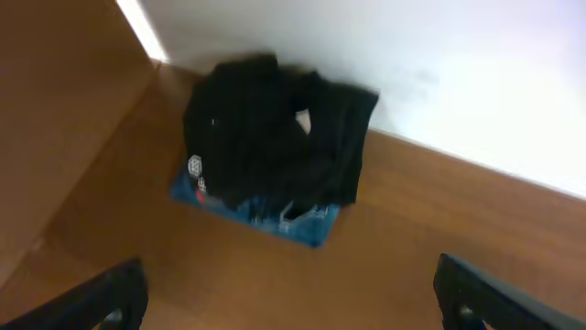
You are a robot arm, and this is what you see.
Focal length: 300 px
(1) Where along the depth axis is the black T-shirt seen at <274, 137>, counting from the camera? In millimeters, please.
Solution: 408 mm
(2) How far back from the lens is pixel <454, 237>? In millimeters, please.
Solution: 511 mm
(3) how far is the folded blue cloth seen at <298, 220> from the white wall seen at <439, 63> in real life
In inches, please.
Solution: 12 in
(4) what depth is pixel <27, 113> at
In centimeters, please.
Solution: 42 cm
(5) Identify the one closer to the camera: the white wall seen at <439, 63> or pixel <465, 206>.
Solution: The white wall seen at <439, 63>
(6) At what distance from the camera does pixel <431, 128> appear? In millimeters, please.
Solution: 526 mm
